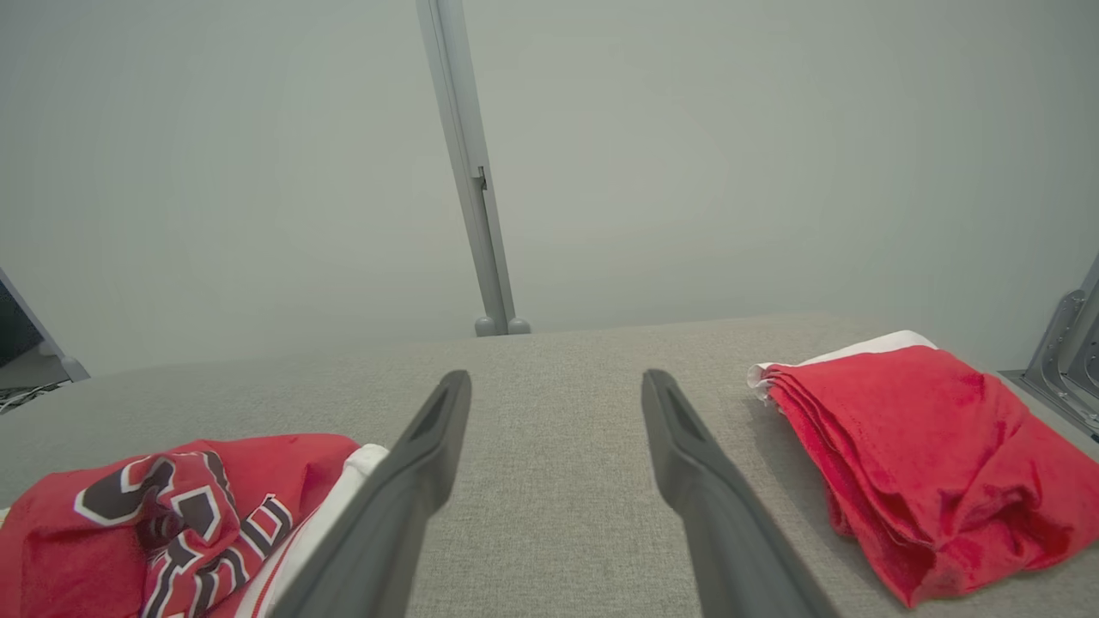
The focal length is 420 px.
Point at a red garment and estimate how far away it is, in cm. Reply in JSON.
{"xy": [963, 490], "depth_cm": 19.5}
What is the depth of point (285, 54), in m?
0.598
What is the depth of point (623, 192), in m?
0.652
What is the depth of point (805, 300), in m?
0.717
